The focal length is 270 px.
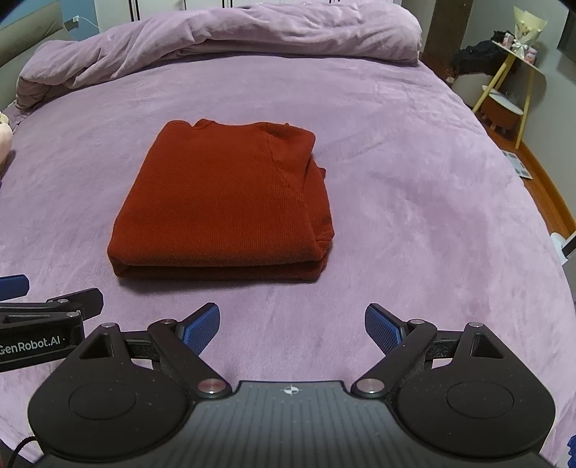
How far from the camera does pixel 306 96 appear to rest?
19.44 inches

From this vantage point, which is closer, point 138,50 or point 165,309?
point 165,309

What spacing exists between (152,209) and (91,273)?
120 mm

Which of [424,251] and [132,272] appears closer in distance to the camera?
[132,272]

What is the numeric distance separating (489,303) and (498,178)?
287 millimetres

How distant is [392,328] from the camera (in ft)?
0.319

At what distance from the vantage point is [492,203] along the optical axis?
340 mm

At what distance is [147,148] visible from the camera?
391 mm

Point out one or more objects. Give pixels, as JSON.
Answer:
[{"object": "yellow-legged side table", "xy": [525, 109]}]

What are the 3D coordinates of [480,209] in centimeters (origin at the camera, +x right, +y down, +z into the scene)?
(28.6, -5.3, 33.0)

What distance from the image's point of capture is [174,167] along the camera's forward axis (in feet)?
0.936

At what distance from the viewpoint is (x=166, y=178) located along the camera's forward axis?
0.899ft

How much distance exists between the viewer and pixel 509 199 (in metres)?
0.351

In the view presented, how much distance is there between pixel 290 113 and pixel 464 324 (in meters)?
0.431

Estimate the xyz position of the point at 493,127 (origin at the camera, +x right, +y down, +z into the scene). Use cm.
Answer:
(159.5, -91.9, 151.4)

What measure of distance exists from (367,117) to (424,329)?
1.523 ft

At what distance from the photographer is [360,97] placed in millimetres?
504

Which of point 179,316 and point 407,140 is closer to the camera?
point 179,316
